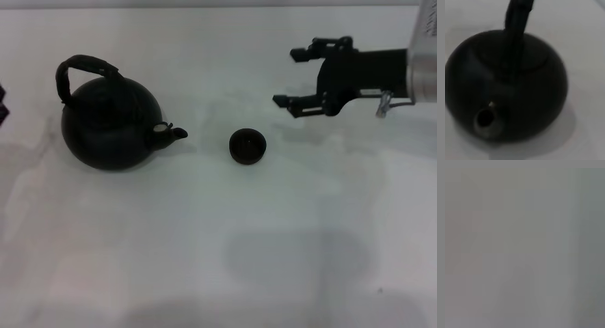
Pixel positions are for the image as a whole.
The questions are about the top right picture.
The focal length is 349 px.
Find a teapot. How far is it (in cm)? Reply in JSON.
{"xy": [505, 85], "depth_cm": 31.5}
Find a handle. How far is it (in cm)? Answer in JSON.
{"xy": [518, 12], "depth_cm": 30.2}
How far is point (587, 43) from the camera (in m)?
0.56
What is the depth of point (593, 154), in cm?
37.2
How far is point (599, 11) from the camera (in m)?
0.66
